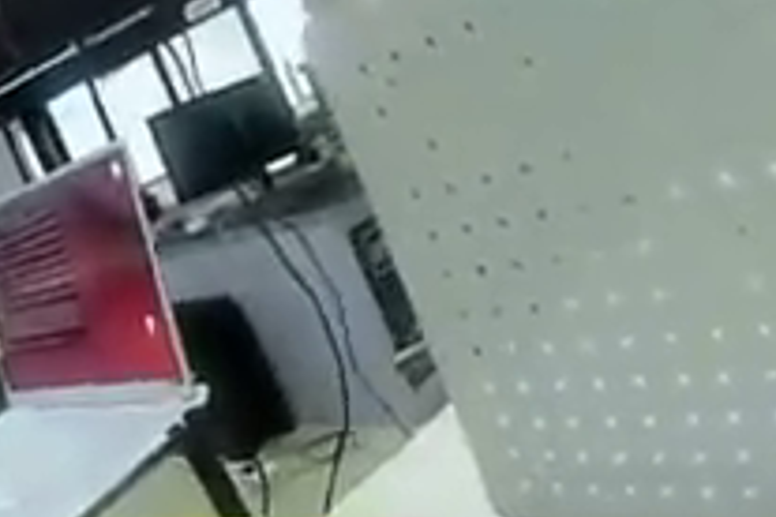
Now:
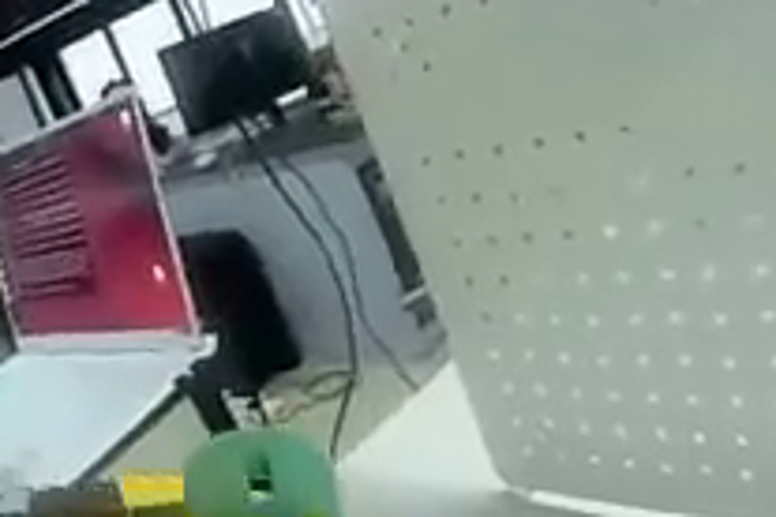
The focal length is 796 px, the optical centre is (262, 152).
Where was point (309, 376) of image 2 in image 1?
[304, 440]
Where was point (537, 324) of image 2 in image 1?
[531, 353]
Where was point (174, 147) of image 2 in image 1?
[164, 215]
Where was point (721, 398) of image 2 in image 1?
[719, 416]
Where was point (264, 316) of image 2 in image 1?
[258, 383]
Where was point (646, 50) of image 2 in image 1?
[628, 69]
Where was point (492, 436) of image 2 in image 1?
[490, 473]
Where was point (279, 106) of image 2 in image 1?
[269, 173]
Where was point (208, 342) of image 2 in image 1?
[200, 392]
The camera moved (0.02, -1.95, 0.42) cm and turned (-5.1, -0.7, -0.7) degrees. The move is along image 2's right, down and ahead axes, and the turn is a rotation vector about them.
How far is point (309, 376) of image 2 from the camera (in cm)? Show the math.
Same point in image 1: (304, 440)
Lens distortion: too large to triangulate
Depth by eye ≈ 274.3 cm
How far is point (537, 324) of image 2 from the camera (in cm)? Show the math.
Same point in image 1: (531, 353)
Lens distortion: too large to triangulate
Depth by eye ≈ 42.8 cm
